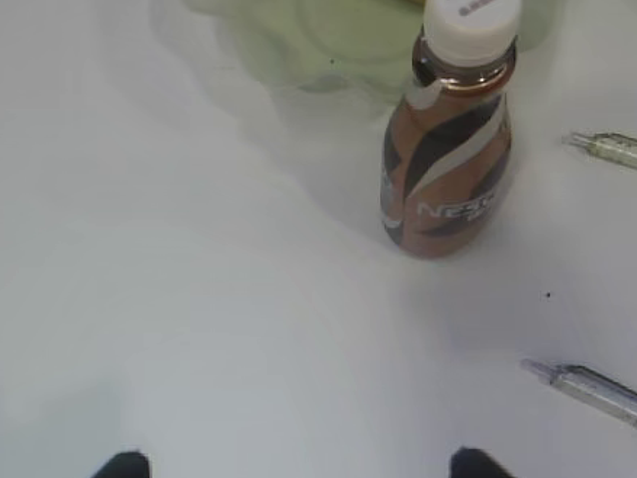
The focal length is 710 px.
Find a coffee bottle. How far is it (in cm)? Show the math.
Position in the image: (449, 134)
Edge pixels: (391, 116), (510, 125)
Apparent size = √((510 − 391)² + (125 − 116)²) = 119 px
Actual size ≈ 4.8 cm
Depth = focal length × actual size ÷ apparent size = 710 × 4.8 ÷ 119 = 28.6 cm
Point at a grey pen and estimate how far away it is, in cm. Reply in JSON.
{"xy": [594, 388], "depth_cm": 34.6}
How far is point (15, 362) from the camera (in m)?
0.389
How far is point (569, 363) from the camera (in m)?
0.358
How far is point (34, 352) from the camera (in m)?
0.390
